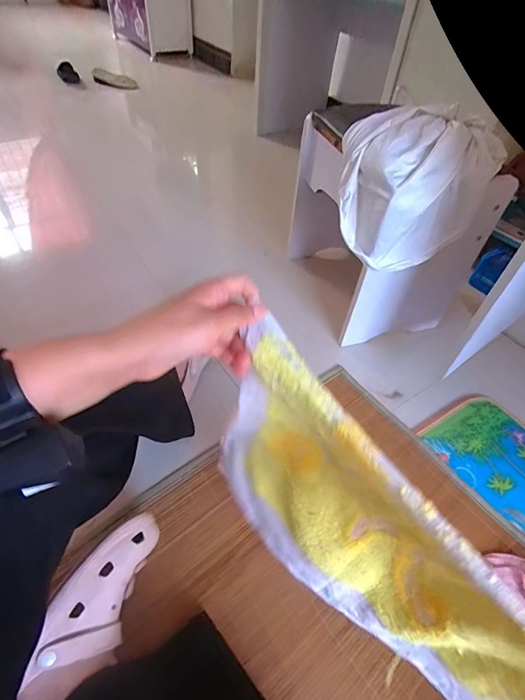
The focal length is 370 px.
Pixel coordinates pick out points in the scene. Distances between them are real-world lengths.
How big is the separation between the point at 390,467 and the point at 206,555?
423mm

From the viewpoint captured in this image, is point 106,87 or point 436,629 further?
point 106,87

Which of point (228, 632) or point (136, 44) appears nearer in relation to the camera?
point (228, 632)

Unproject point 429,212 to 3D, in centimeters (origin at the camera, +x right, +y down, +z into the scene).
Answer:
(27.6, -22.7, 61.9)

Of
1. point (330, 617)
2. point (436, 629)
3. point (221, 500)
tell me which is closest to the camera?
point (436, 629)

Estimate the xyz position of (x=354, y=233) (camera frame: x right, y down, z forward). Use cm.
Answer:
(17.0, -21.4, 68.9)

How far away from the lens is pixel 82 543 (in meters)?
0.56

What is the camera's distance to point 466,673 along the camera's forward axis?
376 mm

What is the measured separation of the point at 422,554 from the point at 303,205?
818mm

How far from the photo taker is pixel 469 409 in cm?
75.6

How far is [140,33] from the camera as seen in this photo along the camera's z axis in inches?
74.46

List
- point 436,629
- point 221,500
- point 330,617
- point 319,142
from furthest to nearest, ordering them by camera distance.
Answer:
point 319,142
point 221,500
point 330,617
point 436,629

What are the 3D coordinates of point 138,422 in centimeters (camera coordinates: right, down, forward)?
(-17.7, 10.4, 53.7)

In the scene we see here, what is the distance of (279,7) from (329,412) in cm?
154.7

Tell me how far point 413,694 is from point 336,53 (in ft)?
6.57

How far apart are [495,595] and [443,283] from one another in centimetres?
70.0

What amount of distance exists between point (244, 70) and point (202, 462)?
2.20 m

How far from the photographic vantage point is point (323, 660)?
48.4cm

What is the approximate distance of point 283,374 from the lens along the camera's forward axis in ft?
0.95

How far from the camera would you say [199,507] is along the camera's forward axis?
60.3cm

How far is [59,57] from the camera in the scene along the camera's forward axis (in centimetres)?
172.8

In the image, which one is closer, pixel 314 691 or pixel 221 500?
pixel 314 691

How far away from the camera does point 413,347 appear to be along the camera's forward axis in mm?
831
